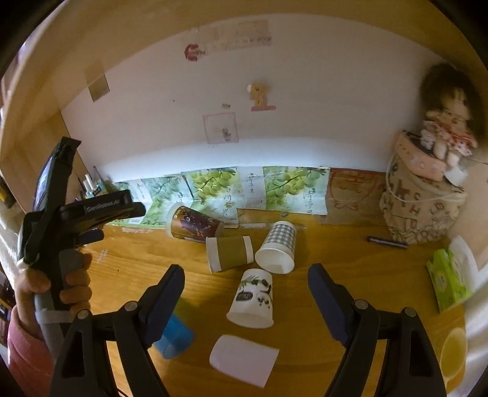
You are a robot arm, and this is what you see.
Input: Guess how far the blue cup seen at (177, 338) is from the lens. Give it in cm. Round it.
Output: 23 centimetres
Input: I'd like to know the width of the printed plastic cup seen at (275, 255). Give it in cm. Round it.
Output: 6 centimetres
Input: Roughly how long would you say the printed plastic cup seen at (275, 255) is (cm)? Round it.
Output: 10 centimetres
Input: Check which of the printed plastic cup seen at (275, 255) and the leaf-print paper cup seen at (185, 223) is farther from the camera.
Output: the leaf-print paper cup
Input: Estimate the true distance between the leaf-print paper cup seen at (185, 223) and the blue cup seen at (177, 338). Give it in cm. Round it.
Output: 23 centimetres
